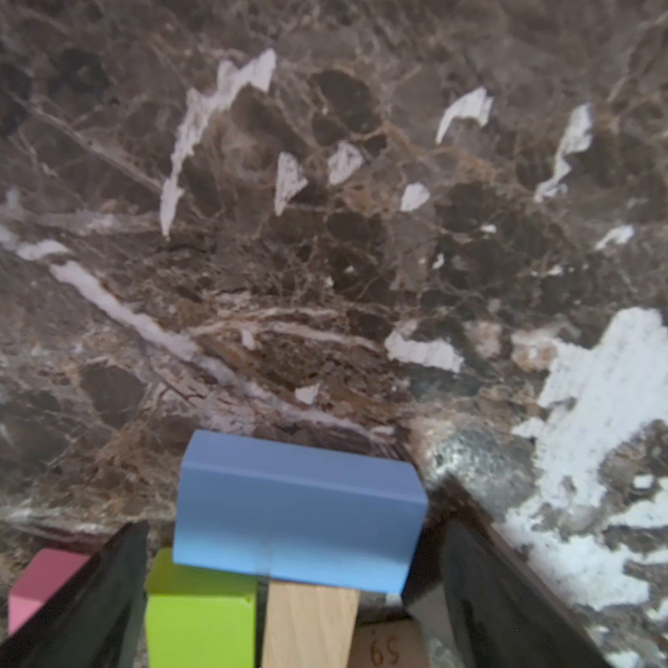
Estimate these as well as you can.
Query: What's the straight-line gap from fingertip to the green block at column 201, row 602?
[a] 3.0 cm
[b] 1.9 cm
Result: [a] 3.0 cm
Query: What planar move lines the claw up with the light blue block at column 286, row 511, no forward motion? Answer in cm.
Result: left 0.2 cm, up 1.1 cm
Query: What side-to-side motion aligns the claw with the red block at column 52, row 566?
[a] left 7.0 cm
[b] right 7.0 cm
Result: [a] left 7.0 cm
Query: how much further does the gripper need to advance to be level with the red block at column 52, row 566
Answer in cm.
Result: 0.5 cm
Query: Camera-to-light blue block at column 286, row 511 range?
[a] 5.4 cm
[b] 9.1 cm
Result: [b] 9.1 cm
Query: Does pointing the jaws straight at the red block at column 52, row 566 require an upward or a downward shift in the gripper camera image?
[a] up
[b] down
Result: [b] down
